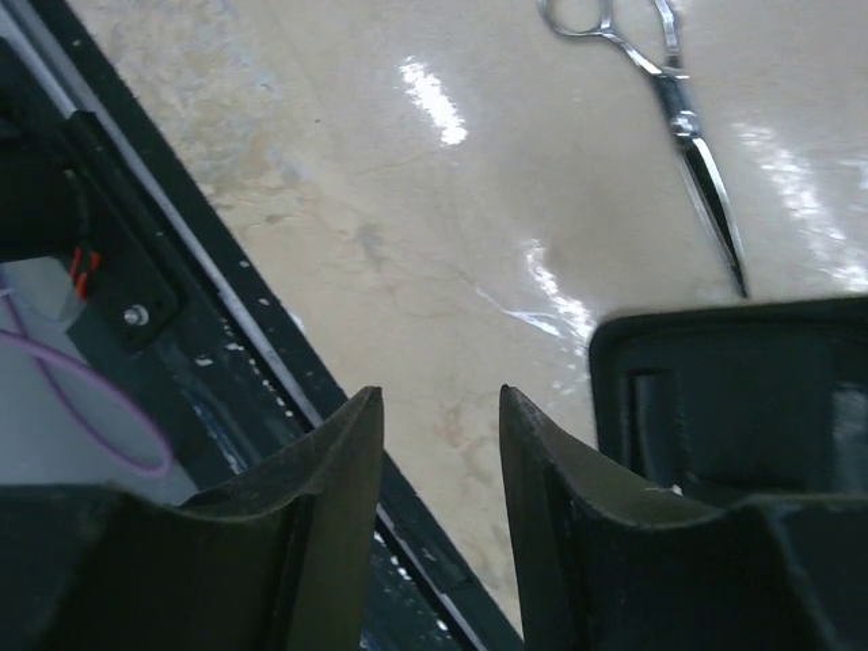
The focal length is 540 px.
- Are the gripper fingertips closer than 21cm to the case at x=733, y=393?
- Yes.
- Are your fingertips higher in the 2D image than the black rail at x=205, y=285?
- No.
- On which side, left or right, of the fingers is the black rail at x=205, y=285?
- Left.
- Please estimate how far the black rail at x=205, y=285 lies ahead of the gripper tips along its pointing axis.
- 14.5cm.
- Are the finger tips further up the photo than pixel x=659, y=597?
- Yes.
